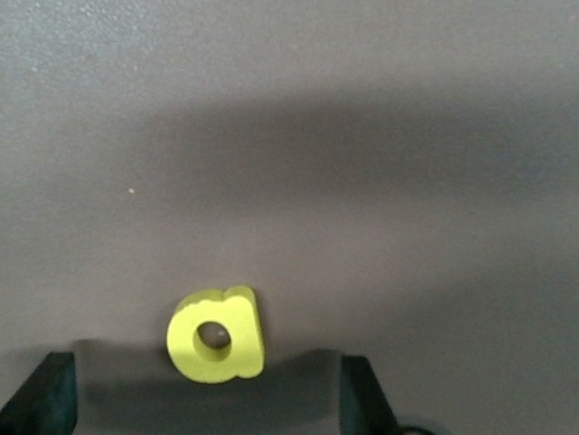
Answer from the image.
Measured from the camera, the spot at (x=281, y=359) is 0.159 m away.
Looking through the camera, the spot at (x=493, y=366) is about 0.163 m away.
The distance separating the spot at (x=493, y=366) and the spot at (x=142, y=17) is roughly 0.136 m.
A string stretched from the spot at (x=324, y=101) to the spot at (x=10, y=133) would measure 0.084 m.
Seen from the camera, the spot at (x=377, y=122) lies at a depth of 0.143 m.
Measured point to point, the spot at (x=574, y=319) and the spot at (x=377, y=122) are 0.079 m apart.
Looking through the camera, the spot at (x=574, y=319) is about 0.160 m away.
